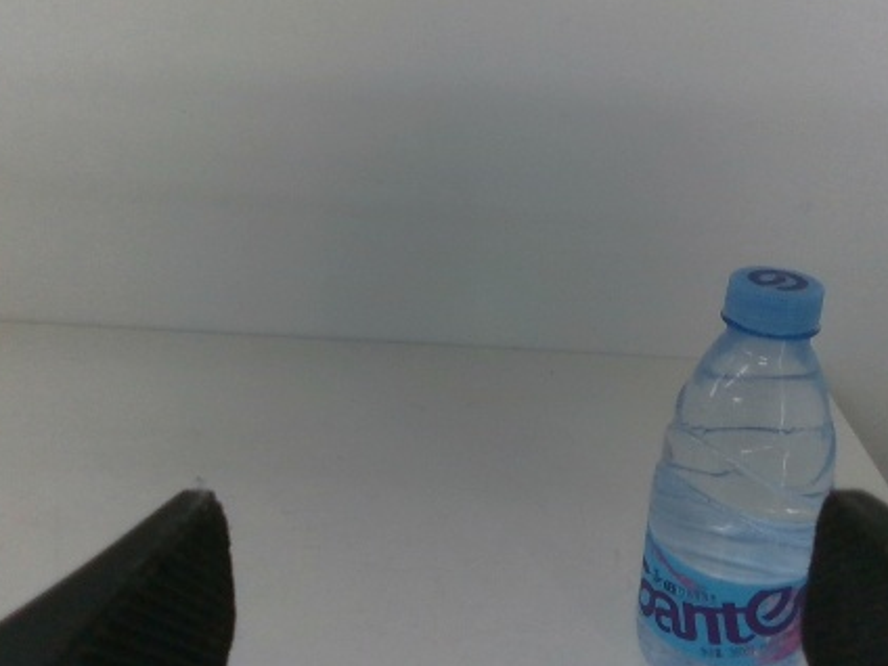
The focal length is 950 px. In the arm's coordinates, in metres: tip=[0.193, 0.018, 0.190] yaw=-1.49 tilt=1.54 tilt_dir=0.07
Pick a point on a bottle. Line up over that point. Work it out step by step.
Bottle: at (738, 499)
Going straight down, the gripper lands: below the picture
Gap right in the picture ≈ 0.094 m
Gap up in the picture ≈ 0.183 m
Picture right, in the arm's axes = (cos(yaw), sin(yaw)) = (cos(-1.49), sin(-1.49)) = (0.081, -0.997)
Picture up, in the arm's axes = (-sin(yaw), cos(yaw)) = (0.997, 0.081)
Move = gap right × picture right + gap up × picture up = 0.094 × (0.081, -0.997) + 0.183 × (0.997, 0.081) = (0.190, -0.079) m
New position = tip + move = (0.193, 0.018) + (0.190, -0.079) = (0.383, -0.061) m
Distance to move = √(0.190² + (-0.079)²) = 0.206 m
Lined up before moving (within 0.02 m)? 0.206 ≥ 0.02, so no
